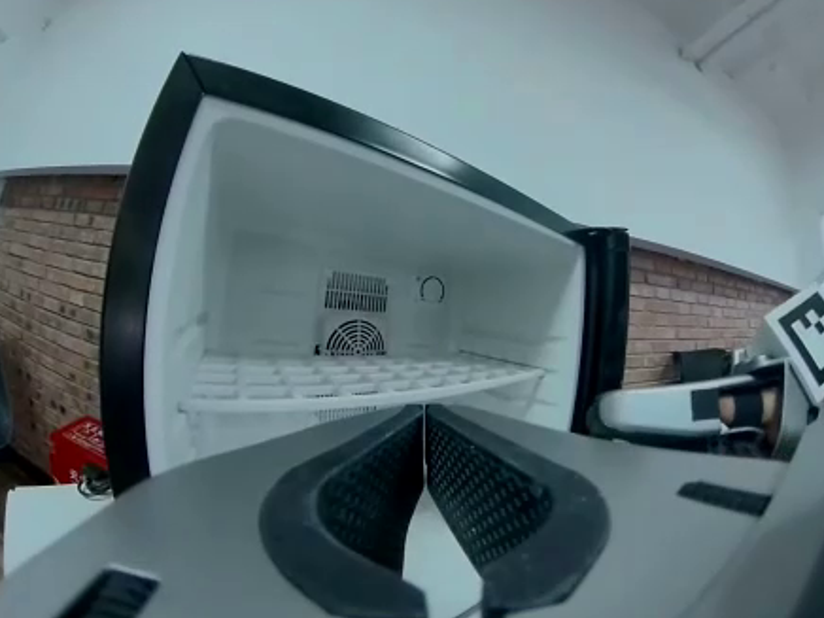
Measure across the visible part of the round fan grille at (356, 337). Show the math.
Physical size ≈ 7.5 cm
Edges: (327, 337), (384, 337)
Size in pixels = 384 - 327 = 57 px
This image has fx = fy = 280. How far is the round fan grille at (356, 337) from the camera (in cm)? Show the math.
Distance = focal length · physical size / size in pixels = 280 · 7.5 / 57 = 36.8 cm
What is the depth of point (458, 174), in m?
0.20
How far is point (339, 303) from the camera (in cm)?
35.0
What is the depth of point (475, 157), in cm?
80.4
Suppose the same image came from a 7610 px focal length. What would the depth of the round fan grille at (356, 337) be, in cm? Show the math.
Distance = focal length · physical size / size in pixels = 7610 · 7.5 / 57 = 1001.3 cm
